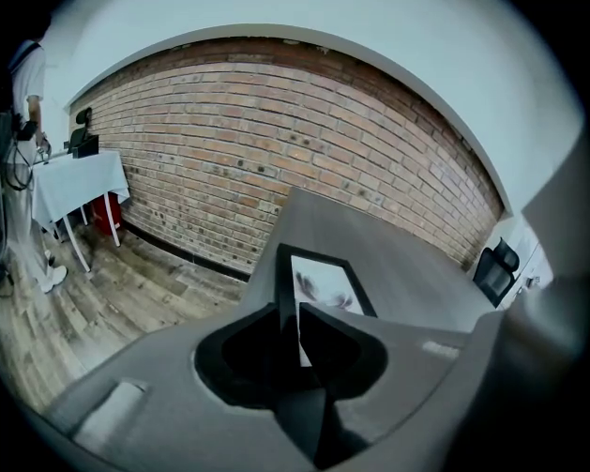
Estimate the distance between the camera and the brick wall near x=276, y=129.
About 56.0 cm.
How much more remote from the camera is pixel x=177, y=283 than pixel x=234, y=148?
About 20.6 cm.
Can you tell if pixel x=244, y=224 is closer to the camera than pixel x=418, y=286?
No.
